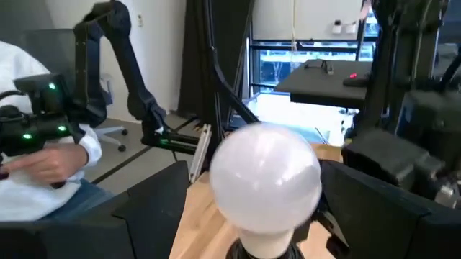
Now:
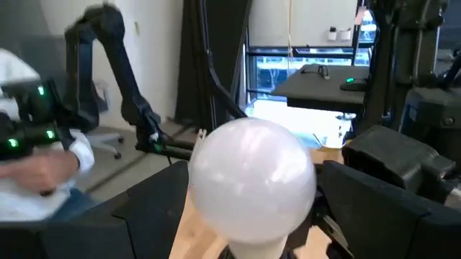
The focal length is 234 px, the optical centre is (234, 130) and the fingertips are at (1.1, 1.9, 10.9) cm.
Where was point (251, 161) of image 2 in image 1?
[264, 162]
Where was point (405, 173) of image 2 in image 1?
[399, 173]
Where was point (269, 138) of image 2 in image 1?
[281, 142]
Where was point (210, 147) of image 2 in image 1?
[227, 149]
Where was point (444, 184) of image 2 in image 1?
[434, 183]
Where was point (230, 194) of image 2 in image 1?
[245, 191]
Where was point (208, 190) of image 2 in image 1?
[224, 186]
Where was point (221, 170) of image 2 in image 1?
[237, 169]
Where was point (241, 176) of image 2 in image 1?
[255, 175]
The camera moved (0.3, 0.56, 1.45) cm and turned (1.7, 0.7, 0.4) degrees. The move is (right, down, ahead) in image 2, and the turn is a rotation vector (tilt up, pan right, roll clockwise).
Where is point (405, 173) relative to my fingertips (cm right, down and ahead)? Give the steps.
Same point in image 1: (399, 173)
Lens distortion: small
Without the rotation = (399, 173) rotated by (-1.7, -0.7, -0.4) degrees = (396, 179)
Shift in x = 396 − 405 = -9 px, too small to triangulate
Depth ≈ 14.1 cm
Right of the camera = (x − centre x) × depth ÷ focal length = (405 − 234) × 14.1 ÷ 234 = 10.3 cm
Down from the camera = (y − centre y) × depth ÷ focal length = (173 − 130) × 14.1 ÷ 234 = 2.6 cm
From the fingertips = (right, down, depth) − fingertips = (10.3, 2.6, 14.1) − (1.1, 1.9, 10.9) = (9.2, 0.7, 3.2) cm
Between the fingers? no
